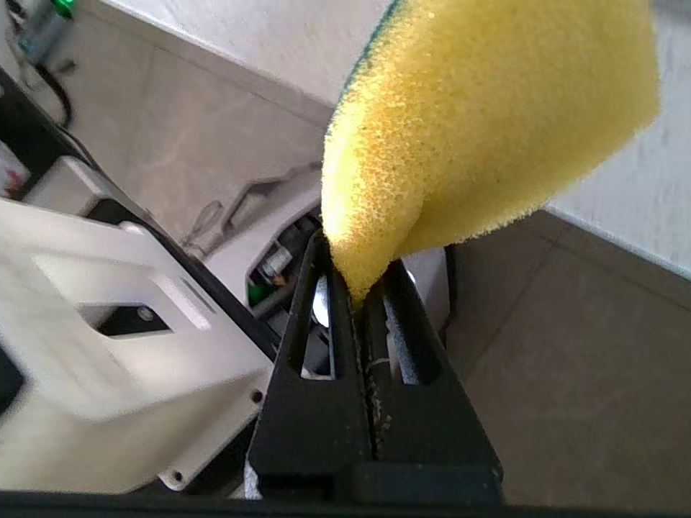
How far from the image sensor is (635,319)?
3.584ft

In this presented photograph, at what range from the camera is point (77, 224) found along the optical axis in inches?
11.71

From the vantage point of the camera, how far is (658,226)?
0.257 metres

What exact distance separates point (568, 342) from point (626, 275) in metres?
0.198

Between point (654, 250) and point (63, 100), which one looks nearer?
point (654, 250)

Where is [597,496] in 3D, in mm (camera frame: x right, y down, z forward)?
(606, 578, 1167)

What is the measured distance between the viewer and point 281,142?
136.5 centimetres

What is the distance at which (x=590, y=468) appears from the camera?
1173mm

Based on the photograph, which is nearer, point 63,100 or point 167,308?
point 167,308

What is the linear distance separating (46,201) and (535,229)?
1.023 meters

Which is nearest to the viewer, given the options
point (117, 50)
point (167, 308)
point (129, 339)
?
point (129, 339)

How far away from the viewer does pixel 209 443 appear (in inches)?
14.96

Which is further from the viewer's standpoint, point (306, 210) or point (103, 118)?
point (103, 118)

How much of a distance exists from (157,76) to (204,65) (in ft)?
0.662

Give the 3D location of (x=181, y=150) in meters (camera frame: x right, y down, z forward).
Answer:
(-0.560, -0.371, 1.516)

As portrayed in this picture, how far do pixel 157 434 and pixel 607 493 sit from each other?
1.267m

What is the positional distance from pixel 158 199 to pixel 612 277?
139.3 centimetres

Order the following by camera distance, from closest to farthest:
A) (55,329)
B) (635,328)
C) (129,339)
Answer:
1. (55,329)
2. (129,339)
3. (635,328)

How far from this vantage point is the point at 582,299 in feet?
3.676

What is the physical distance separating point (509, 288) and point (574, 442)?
0.409 meters

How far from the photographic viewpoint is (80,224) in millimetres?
302

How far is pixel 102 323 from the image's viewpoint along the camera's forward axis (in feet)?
1.359

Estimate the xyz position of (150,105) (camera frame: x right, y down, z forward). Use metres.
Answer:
(-0.681, -0.533, 1.536)
